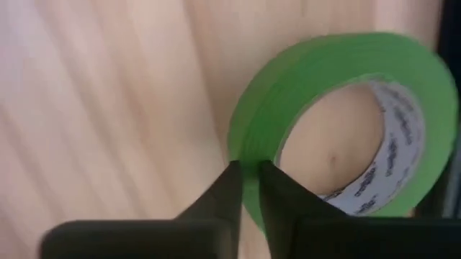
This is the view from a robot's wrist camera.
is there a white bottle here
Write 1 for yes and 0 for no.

0

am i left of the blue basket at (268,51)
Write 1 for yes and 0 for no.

This photo doesn't show any blue basket.

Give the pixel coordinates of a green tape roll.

(302,72)

